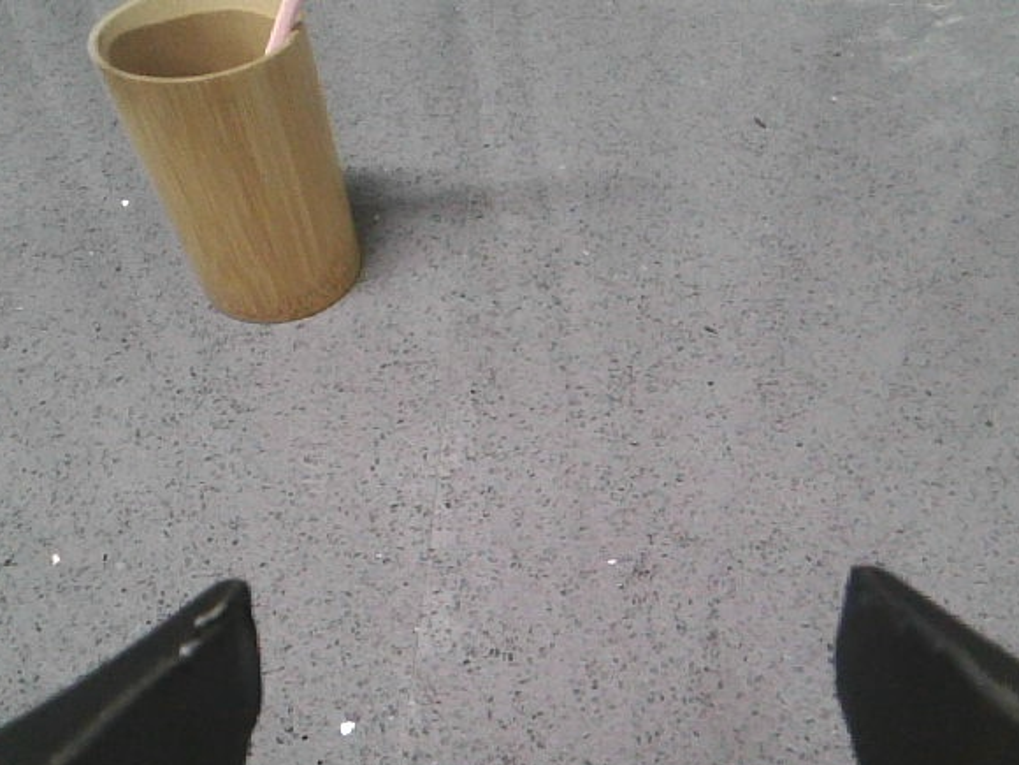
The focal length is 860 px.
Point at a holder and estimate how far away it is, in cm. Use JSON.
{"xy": [232, 162], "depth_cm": 34.4}
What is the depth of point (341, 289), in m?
0.43
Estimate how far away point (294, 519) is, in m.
0.35
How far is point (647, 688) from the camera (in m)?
0.30
